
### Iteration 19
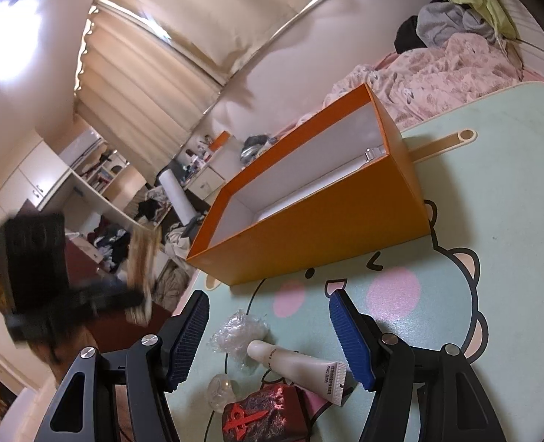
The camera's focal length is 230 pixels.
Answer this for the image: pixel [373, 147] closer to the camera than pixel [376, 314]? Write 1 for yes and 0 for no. 0
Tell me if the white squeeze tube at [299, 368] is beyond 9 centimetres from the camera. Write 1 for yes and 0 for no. 1
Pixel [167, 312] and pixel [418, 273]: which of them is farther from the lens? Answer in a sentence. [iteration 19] That would be pixel [167, 312].
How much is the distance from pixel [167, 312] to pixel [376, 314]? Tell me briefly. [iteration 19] 198.1 centimetres

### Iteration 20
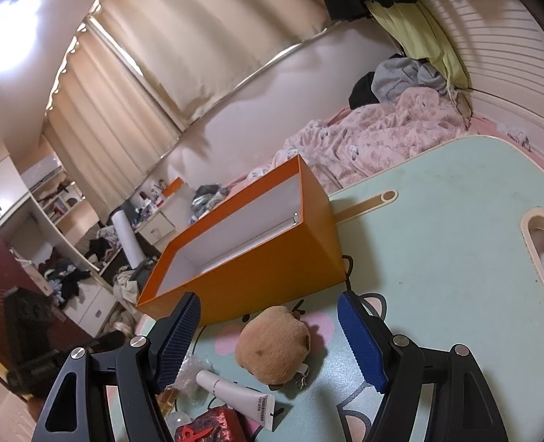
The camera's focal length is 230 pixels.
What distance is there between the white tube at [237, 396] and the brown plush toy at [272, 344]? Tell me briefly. About 5.2 centimetres apart.
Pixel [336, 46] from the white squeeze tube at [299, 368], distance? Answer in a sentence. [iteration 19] My estimate is 149.5 centimetres.

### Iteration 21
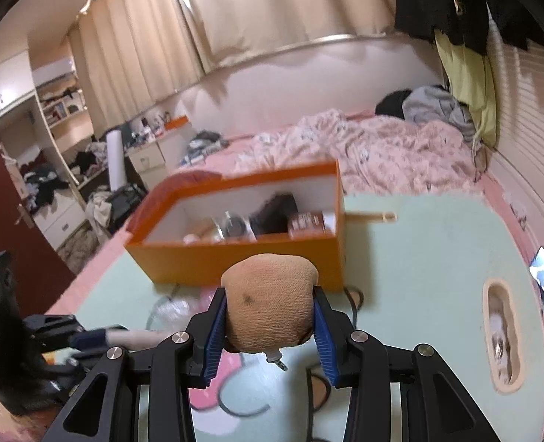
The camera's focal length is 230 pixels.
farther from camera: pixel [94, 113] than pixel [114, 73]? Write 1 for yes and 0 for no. 1
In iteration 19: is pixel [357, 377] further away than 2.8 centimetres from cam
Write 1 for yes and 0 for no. 1
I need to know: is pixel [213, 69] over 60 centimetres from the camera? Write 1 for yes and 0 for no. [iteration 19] 1
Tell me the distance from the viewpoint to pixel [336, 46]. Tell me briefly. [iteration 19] Close to 102.4 centimetres.
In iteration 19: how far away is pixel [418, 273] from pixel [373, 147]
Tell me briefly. Around 14.9 centimetres, point to point.
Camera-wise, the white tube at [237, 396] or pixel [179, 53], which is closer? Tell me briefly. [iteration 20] the white tube at [237, 396]
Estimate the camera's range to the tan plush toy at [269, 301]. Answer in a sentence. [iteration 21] It's 9.4 centimetres away.
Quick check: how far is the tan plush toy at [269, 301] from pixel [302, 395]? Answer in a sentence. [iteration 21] It comes to 9.4 centimetres.
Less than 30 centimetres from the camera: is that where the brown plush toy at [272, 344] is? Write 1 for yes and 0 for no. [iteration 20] 1
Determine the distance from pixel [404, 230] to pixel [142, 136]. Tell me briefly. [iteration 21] Looks like 194.9 centimetres.
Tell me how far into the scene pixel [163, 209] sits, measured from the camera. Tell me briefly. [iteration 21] Roughly 30.1 centimetres from the viewpoint.
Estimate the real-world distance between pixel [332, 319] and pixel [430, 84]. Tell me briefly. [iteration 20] ~111.9 centimetres
